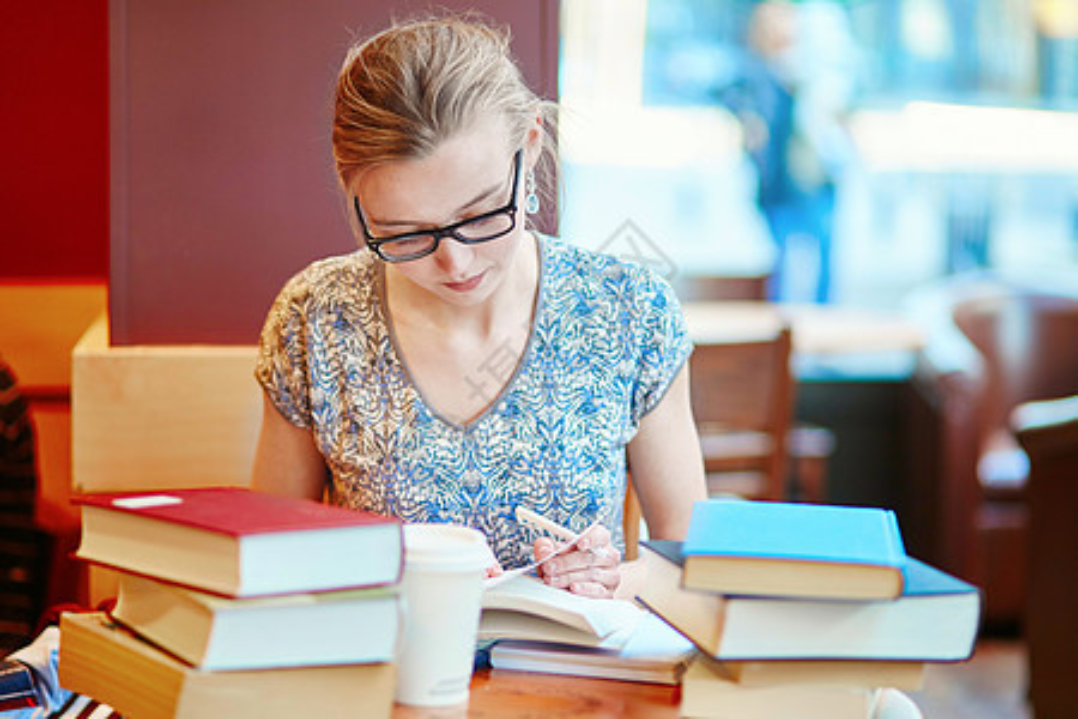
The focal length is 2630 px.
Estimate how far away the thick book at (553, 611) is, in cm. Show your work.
Endpoints: (481, 605), (642, 615)
Real span ≈ 11.2 cm
Apparent span = √((642 − 481)² + (615 − 605)²) = 161 px
Depth = focal length × real span / apparent span = 2630 × 11.2 / 161 = 183.0 cm
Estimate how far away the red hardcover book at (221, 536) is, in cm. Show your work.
Endpoints: (80, 542), (402, 542)
Real span ≈ 20.3 cm
Apparent span = 402 − 80 = 322 px
Depth = focal length × real span / apparent span = 2630 × 20.3 / 322 = 165.8 cm
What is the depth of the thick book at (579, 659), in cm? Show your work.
Endpoints: (489, 656), (693, 656)
Real span ≈ 14.0 cm
Apparent span = 693 − 489 = 204 px
Depth = focal length × real span / apparent span = 2630 × 14.0 / 204 = 180.5 cm
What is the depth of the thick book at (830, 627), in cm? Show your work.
Endpoints: (638, 597), (979, 621)
Real span ≈ 21.9 cm
Apparent span = √((979 − 638)² + (621 − 597)²) = 342 px
Depth = focal length × real span / apparent span = 2630 × 21.9 / 342 = 168.4 cm
